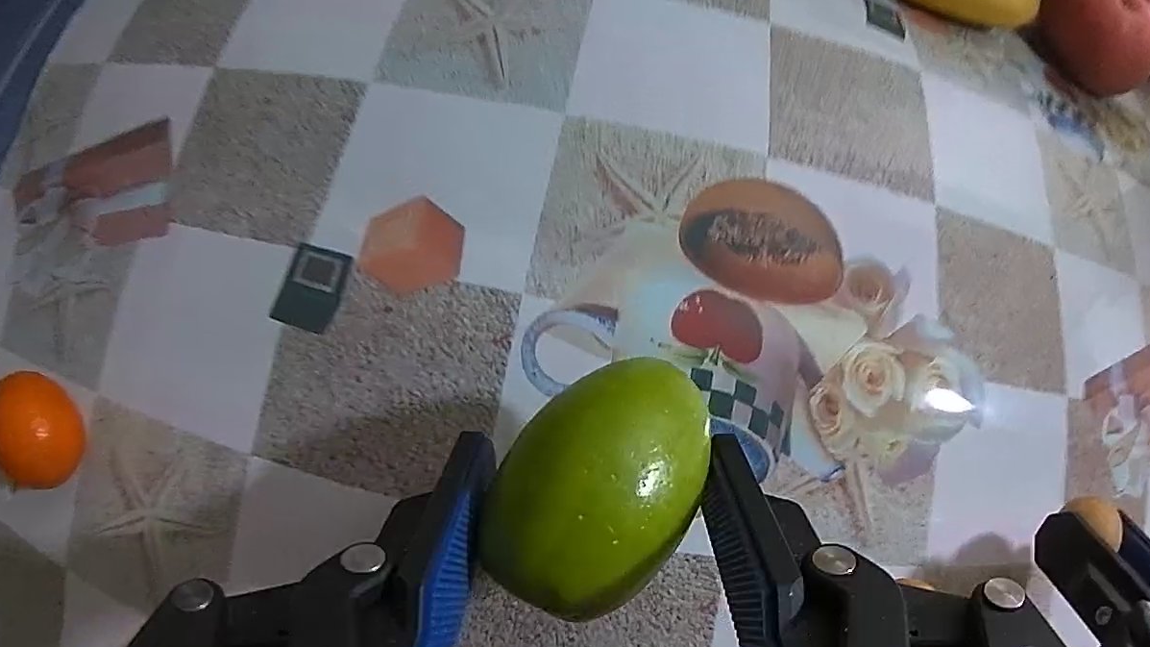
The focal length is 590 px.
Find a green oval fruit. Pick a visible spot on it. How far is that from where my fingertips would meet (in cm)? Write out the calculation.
Where the fingertips would meet: pixel (588, 445), depth ≈ 13.1 cm
Green oval fruit: pixel (595, 485), depth ≈ 9.3 cm
Forward = object depth - fingertip depth = 9.3 - 13.1 = -3.8 cm
Right of the fingertips ≈ 0.1 cm
Down from the fingertips ≈ -0.3 cm
Distance = √(forward² + right² + down²) = √((-3.8)² + 0.1² + (-0.3)²) = 3.8 cm
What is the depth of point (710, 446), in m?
0.107
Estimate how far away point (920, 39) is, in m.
0.211
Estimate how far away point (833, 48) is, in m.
0.201
